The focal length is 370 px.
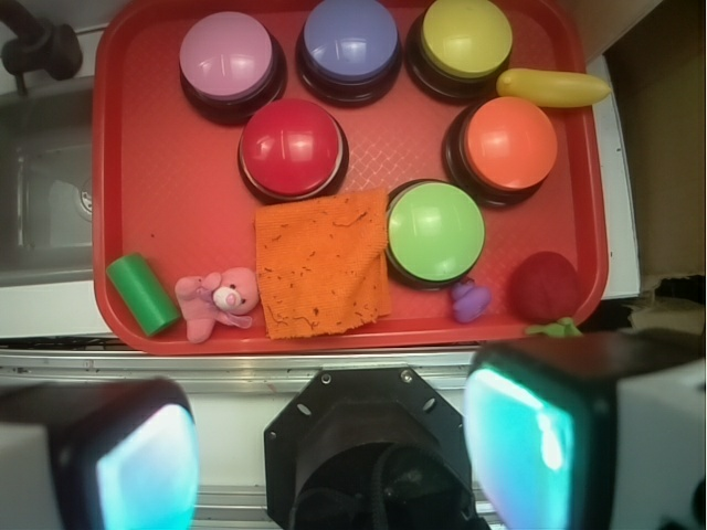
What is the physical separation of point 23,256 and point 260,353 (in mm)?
219

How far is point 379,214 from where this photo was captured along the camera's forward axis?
259mm

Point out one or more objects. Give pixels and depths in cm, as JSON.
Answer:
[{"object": "tray", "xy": [166, 220], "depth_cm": 28.6}]

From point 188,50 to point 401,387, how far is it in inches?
11.77

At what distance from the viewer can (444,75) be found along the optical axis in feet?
0.909

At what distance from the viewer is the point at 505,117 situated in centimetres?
26.3

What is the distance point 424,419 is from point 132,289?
0.233 meters

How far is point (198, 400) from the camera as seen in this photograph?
0.280 m

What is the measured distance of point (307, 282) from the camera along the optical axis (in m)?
0.262

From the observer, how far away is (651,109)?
0.273 m

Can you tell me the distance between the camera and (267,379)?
10.95 inches

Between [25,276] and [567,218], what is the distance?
45.6cm

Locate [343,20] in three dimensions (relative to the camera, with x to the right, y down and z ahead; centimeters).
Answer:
(0.5, -18.7, 26.4)

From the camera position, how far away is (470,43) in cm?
26.7

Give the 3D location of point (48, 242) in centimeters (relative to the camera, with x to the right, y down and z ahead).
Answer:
(-24.0, -2.3, 28.9)
